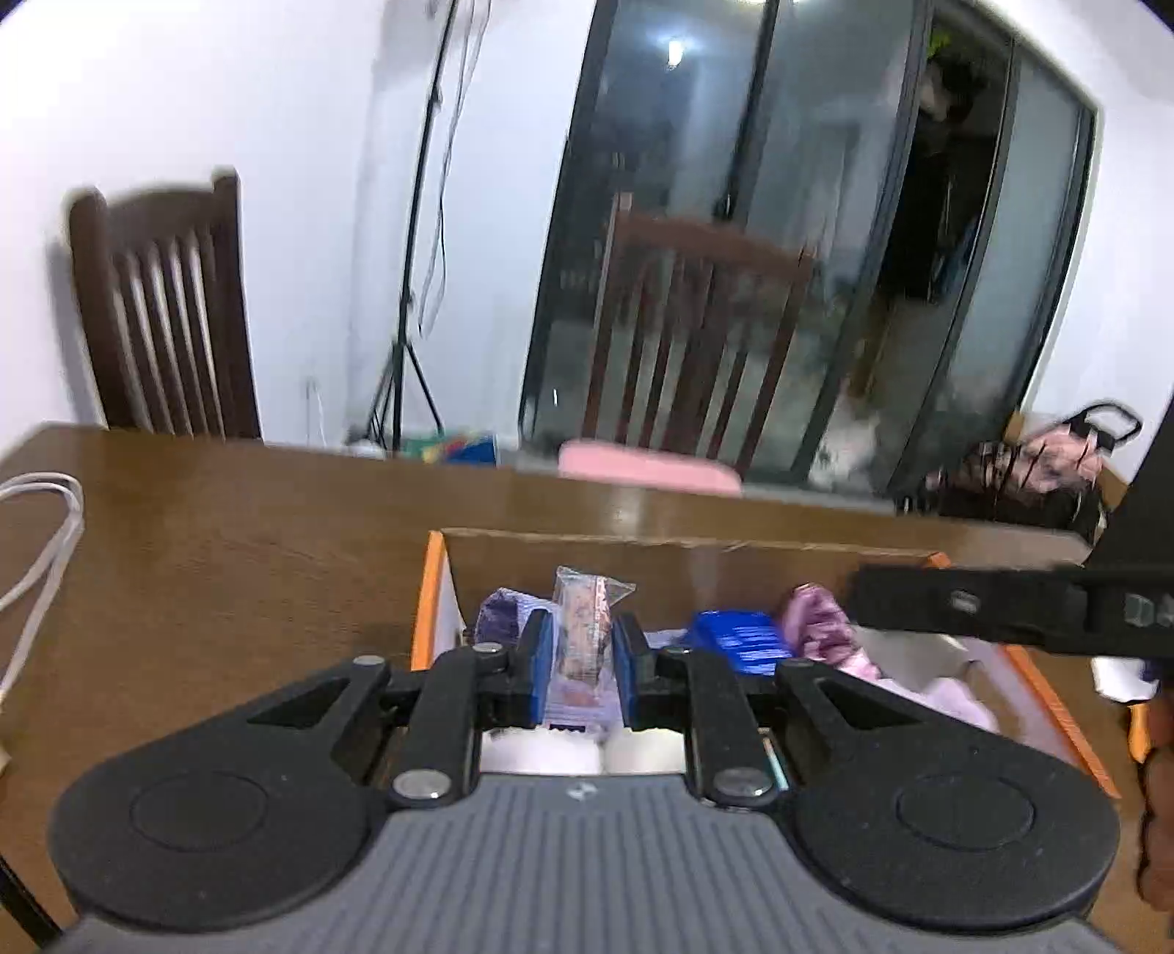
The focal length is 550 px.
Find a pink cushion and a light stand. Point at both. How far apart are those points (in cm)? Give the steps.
Pink cushion: pixel (646, 463), depth ≈ 107.5 cm
Light stand: pixel (405, 296), depth ≈ 140.0 cm
Difference in the image plane ≈ 78.6 cm
Depth difference = 140.0 - 107.5 = 32.5 cm
Distance = sqrt(difference in the image plane^2 + depth difference^2) = sqrt(78.6^2 + 32.5^2) = 85.1 cm
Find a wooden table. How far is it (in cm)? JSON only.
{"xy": [221, 529], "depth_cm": 32.0}
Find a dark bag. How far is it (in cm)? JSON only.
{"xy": [1028, 478], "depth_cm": 152.3}
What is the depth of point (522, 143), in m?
1.38
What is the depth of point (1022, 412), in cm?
200.3
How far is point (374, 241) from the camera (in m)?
1.47
